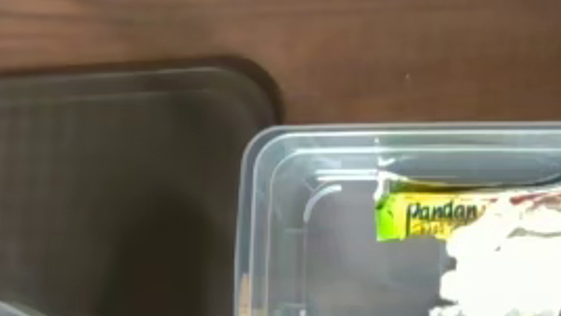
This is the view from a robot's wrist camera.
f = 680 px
Input: Find the distance between the surface at column 329, row 28 and the surface at column 153, row 289. Round it.
Output: 0.21 meters
Input: Quick one: depth of the surface at column 281, row 216? Round it.
Output: 0.37 meters
Input: distance from camera to the surface at column 398, row 275? Round it.
Output: 0.41 meters
Input: The surface at column 402, row 82 is it farther from camera than the surface at column 541, row 149? (Y/N)
Output: Y
Input: Quick check: how far is the surface at column 499, row 30 from the surface at column 281, row 216? Round it.
Output: 0.19 meters
Input: what is distance of the surface at column 329, row 28 to the camera
Round it.
Output: 0.45 meters
Input: I'd like the distance from the camera to the surface at column 499, row 30. Round it.
Output: 0.43 meters
